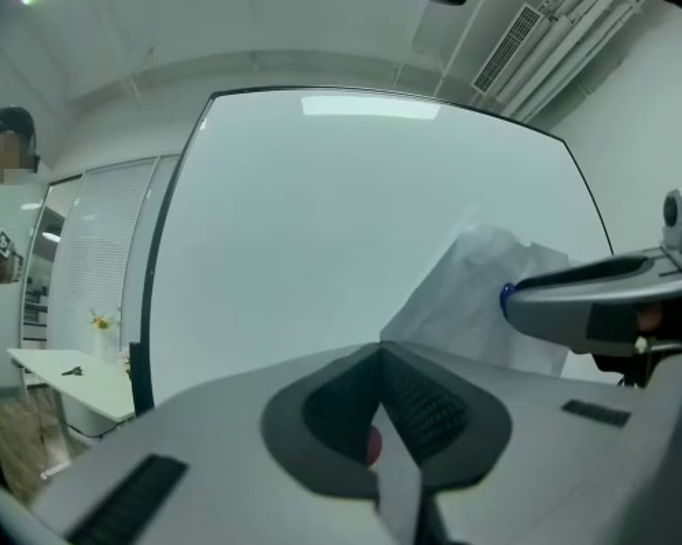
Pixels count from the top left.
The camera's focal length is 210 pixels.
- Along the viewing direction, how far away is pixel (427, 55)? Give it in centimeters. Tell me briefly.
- Looks like 107.1 centimetres.
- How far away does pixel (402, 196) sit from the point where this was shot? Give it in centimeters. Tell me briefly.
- 32.8 centimetres.
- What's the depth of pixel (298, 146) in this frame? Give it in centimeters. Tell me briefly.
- Approximately 35.3 centimetres.
